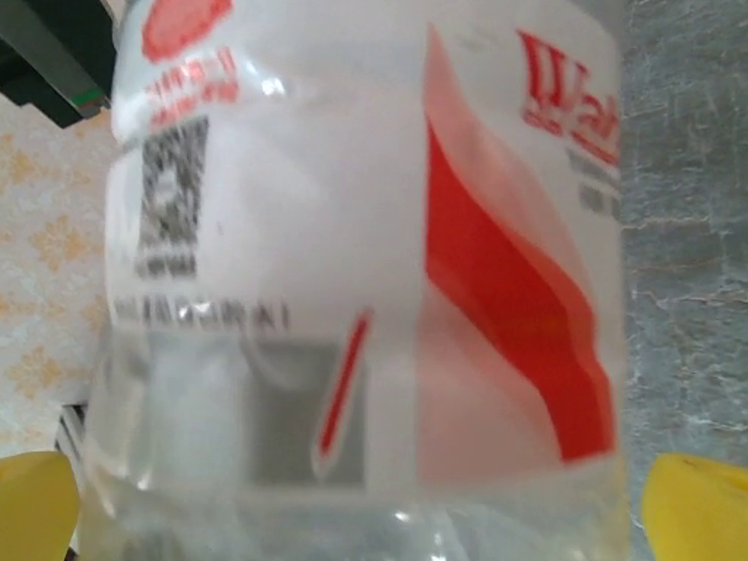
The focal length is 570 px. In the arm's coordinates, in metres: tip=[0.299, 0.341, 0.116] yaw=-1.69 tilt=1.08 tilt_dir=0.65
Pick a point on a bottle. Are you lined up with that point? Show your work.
Bottle: at (279, 307)
Where the gripper would land if lowered vertically: (647, 448)
Gap right in the picture ~ 0.040 m (measured in the arm's xy plane; from this camera angle, the point appears left of the landing spot)
Gap up in the picture ~ 0.020 m
Picture right, in the arm's axes = (cos(yaw), sin(yaw)) = (cos(-1.69), sin(-1.69)) = (-0.119, -0.993)
Picture up, in the arm's axes = (-sin(yaw), cos(yaw)) = (0.993, -0.119)
Move = gap right * picture right + gap up * picture up = 0.040 * (-0.119, -0.993) + 0.020 * (0.993, -0.119) = (0.015, -0.042) m
Target = tip + move = (0.299, 0.341) + (0.015, -0.042) = (0.314, 0.299) m
Length of the move = sqrt(0.015**2 + (-0.042)**2) = 0.045 m
Lined up (within 0.02 m)? 0.045 >= 0.02, so no
